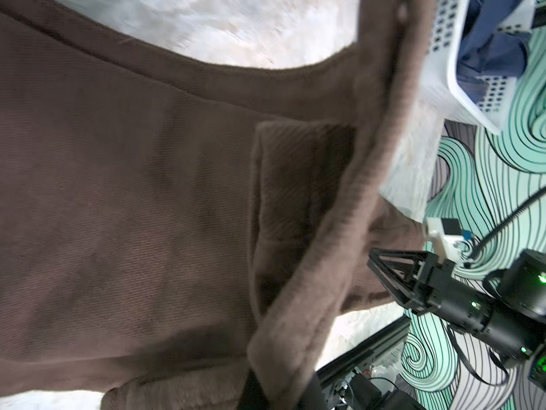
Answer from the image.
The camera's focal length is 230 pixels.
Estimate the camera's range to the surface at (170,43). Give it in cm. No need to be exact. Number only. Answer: 20
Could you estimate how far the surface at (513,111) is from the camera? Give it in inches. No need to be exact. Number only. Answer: 21
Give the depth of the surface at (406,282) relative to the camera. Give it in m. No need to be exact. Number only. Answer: 0.31
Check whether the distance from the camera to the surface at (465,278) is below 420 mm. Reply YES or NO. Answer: NO
